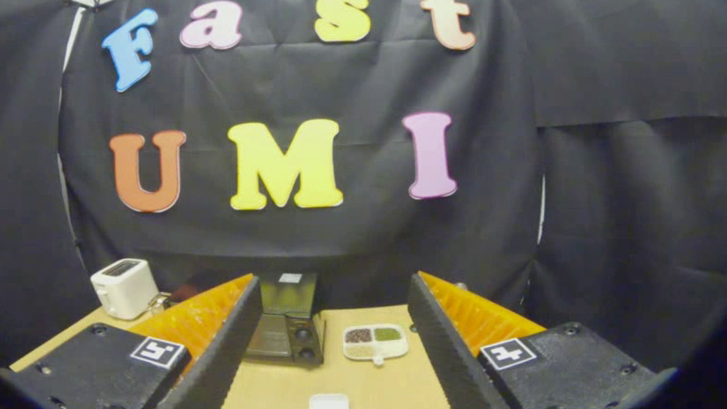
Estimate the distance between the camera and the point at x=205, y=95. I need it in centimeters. around 81.1 cm
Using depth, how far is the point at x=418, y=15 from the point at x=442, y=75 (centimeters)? around 28.4 cm
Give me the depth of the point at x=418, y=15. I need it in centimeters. around 84.2 cm
